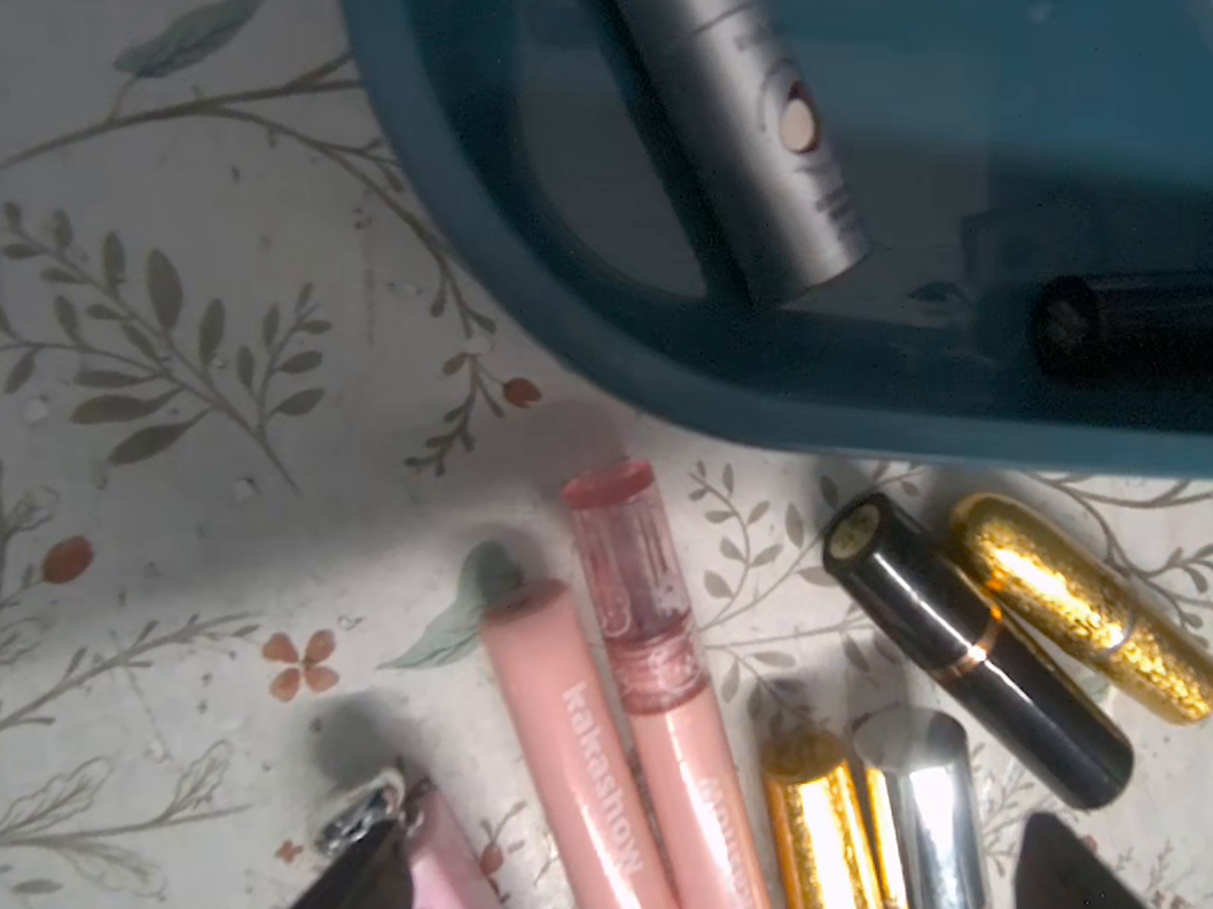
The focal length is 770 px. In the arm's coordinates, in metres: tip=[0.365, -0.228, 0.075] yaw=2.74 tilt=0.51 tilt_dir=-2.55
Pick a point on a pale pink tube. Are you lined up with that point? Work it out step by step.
Pale pink tube: at (535, 636)
Spot straight below the gripper: (637, 713)
Offset right in the picture ≈ -0.017 m
Offset up in the picture ≈ 0.014 m
Picture right, in the arm's axes = (cos(yaw), sin(yaw)) = (cos(2.74), sin(2.74)) = (-0.920, 0.391)
Picture up, in the arm's axes = (-sin(yaw), cos(yaw)) = (-0.391, -0.920)
Move = offset right × picture right + offset up × picture up = -0.017 × (-0.920, 0.391) + 0.014 × (-0.391, -0.920) = (0.010, -0.020) m
Target = tip + move = (0.365, -0.228) + (0.010, -0.020) = (0.375, -0.248) m
Length of the move = √(0.010² + (-0.020)²) = 0.022 m
Lined up (within 0.02 m)? 0.022 ≥ 0.02, so no
